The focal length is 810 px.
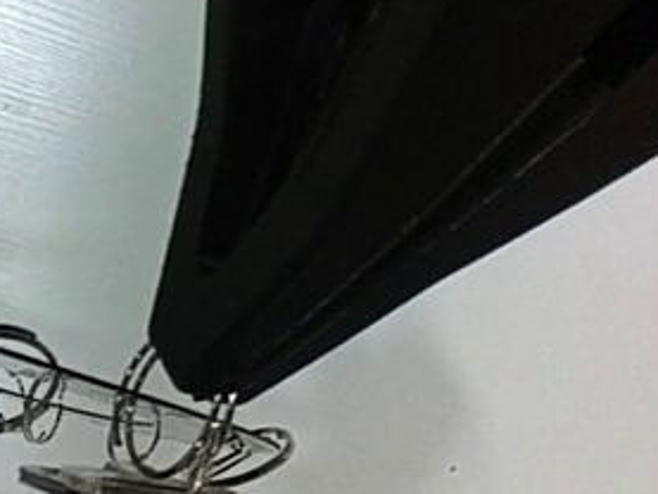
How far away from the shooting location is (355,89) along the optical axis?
0.255 feet

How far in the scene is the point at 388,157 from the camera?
7.9cm

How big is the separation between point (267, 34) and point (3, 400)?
0.254 meters

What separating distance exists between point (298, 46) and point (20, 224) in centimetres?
24.9

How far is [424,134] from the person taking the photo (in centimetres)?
7.8

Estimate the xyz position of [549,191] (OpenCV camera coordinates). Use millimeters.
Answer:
(25, -6, 90)

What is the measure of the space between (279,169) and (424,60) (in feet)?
0.134

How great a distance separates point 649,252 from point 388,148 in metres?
0.630

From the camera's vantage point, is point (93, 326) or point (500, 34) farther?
point (93, 326)

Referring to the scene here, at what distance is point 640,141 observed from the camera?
0.088 meters

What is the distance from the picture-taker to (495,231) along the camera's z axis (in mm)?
93

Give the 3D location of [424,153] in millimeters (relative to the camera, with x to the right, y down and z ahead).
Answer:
(9, -9, 79)

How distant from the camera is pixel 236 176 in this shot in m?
0.106

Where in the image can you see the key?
(124, 488)

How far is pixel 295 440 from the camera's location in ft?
1.300

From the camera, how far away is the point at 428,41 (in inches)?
2.76

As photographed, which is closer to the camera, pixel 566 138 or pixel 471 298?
pixel 566 138

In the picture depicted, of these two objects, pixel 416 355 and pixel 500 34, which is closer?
pixel 500 34
